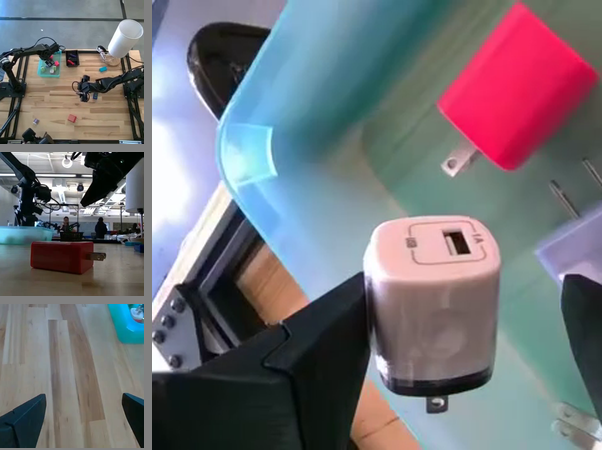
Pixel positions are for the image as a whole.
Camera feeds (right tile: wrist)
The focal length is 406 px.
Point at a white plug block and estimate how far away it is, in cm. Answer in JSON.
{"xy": [432, 300], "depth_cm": 8.4}
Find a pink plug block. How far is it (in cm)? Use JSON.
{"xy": [521, 85], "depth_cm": 12.0}
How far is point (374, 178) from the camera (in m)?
0.19
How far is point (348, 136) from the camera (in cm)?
18.7
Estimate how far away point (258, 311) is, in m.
0.25
